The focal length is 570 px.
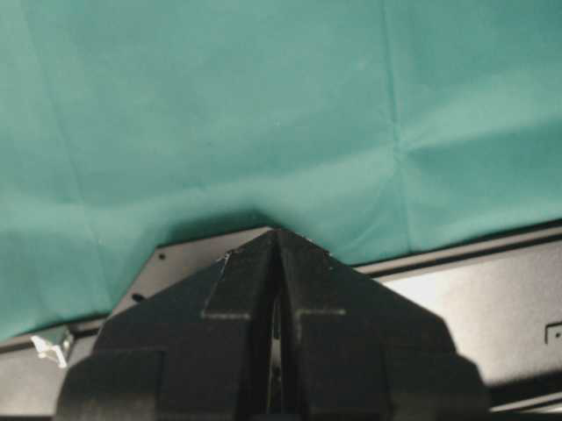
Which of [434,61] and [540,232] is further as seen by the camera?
[540,232]

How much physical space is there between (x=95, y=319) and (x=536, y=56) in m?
0.362

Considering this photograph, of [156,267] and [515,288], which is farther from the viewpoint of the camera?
[515,288]

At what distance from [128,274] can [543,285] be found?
0.328 meters

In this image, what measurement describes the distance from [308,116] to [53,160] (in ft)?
0.562

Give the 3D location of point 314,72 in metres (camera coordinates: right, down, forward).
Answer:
(0.024, -0.096, 0.372)

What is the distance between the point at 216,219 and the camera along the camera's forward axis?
406 millimetres

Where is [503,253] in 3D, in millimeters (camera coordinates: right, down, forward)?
(175, 26, 442)

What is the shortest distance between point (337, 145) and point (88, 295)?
0.210 meters

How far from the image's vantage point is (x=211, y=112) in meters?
0.375

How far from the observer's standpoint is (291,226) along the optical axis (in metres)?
0.414

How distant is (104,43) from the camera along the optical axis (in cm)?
35.2

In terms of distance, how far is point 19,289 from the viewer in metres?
0.412

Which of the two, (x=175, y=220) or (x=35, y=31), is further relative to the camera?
(x=175, y=220)

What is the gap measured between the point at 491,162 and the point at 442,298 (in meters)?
0.115

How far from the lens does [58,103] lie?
0.363 m

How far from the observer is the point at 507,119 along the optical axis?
0.398 meters

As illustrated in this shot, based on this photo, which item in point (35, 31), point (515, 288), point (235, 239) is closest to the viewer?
point (35, 31)

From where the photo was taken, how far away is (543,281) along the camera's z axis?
465mm

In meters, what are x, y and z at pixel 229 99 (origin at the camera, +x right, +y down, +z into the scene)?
(-0.031, -0.078, 0.373)

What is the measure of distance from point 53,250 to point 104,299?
5.2cm

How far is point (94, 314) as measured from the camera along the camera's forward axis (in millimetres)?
426

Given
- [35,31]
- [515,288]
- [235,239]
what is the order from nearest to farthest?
[35,31], [235,239], [515,288]
